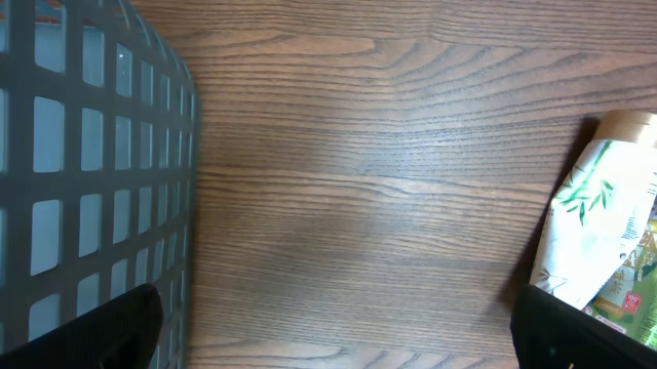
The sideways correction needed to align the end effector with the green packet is 24.0 centimeters right.
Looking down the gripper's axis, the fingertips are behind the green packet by 12.9 centimeters.
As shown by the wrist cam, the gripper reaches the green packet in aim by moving down.
